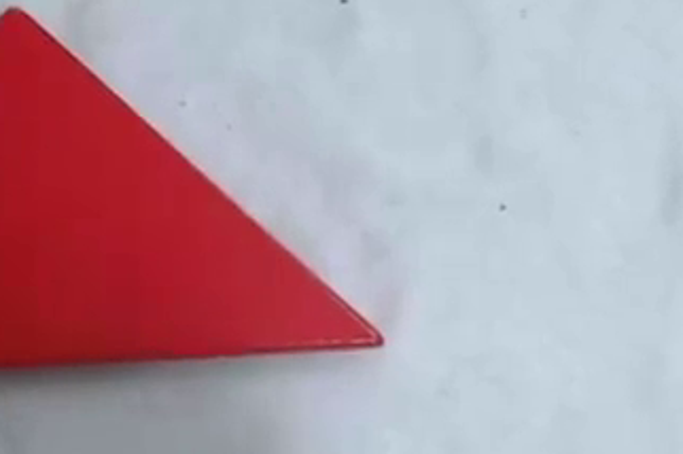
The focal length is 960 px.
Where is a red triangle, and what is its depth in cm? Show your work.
Pixel: (24, 228)
Edges: (36, 20), (57, 365)
Size in pixels = sqrt((57 - 36)^2 + (365 - 20)^2) = 346 px
Real size: about 4.6 cm
Distance = focal length * real size / size in pixels = 960 * 4.6 / 346 = 12.8 cm
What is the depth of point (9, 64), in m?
0.129
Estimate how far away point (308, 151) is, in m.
0.142
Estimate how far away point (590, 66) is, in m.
0.151
